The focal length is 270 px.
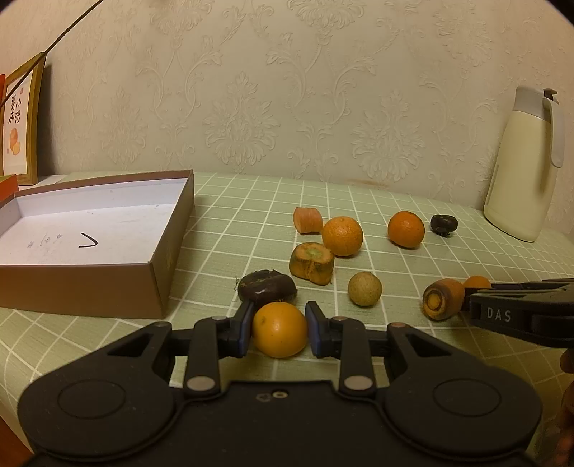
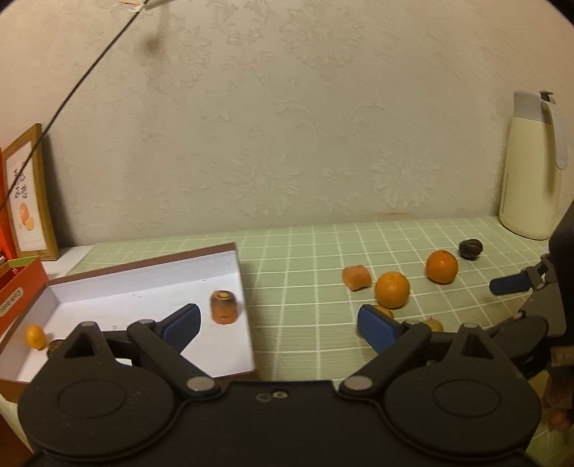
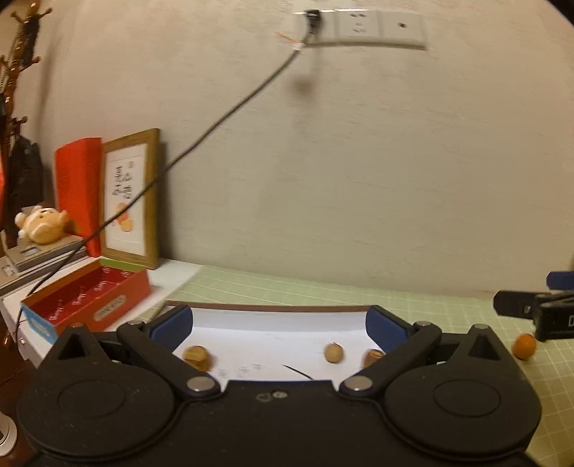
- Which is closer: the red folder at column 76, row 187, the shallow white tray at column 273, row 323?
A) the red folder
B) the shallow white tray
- B) the shallow white tray
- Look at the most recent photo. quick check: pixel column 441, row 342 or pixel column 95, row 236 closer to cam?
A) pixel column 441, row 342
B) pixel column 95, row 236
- A) pixel column 441, row 342
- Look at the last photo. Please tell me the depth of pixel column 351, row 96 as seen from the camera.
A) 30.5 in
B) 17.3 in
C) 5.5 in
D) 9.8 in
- B) 17.3 in
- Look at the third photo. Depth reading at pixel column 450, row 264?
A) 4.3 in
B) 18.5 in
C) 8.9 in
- B) 18.5 in
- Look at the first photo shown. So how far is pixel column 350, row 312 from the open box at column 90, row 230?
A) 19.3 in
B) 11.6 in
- B) 11.6 in
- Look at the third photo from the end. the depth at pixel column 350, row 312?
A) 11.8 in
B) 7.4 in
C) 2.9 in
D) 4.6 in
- B) 7.4 in
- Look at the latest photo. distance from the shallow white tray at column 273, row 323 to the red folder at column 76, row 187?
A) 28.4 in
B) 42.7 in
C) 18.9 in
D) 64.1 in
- A) 28.4 in
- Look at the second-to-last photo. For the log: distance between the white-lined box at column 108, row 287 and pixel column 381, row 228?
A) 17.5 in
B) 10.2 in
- A) 17.5 in
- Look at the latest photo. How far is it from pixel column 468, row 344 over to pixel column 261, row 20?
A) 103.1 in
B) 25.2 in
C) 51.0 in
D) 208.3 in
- B) 25.2 in
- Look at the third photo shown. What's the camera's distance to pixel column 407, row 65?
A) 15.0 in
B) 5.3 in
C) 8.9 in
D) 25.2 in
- A) 15.0 in
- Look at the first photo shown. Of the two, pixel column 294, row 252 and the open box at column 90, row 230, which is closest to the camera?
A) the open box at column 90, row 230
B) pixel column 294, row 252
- B) pixel column 294, row 252
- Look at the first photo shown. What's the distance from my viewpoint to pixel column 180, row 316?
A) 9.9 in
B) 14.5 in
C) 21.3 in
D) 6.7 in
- D) 6.7 in
